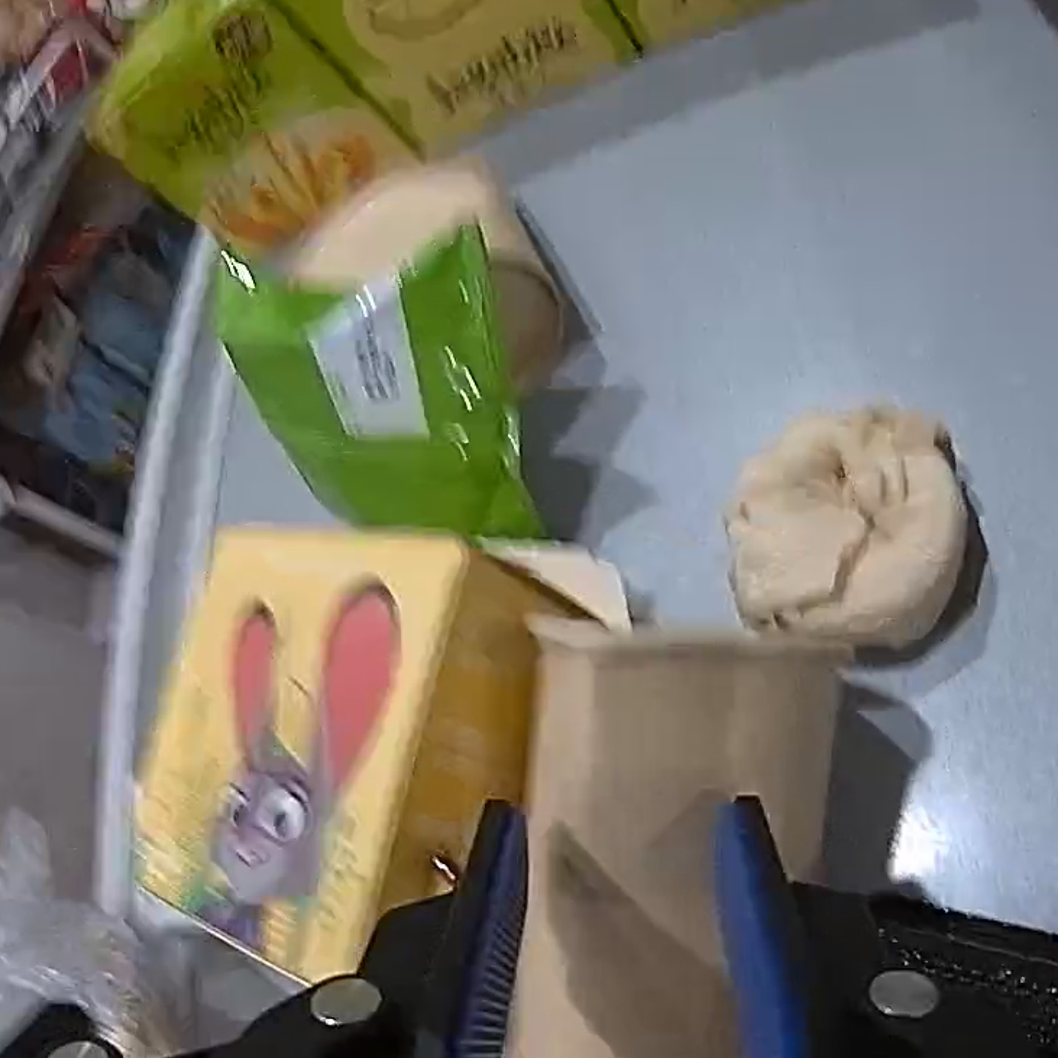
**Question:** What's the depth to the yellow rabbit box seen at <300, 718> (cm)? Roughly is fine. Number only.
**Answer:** 16

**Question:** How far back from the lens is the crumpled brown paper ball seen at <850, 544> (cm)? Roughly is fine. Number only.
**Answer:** 17

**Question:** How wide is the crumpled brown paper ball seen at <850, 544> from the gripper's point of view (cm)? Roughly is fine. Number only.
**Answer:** 5

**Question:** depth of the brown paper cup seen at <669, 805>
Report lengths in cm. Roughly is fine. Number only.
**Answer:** 14

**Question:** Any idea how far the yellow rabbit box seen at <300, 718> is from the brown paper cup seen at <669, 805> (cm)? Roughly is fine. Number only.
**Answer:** 7

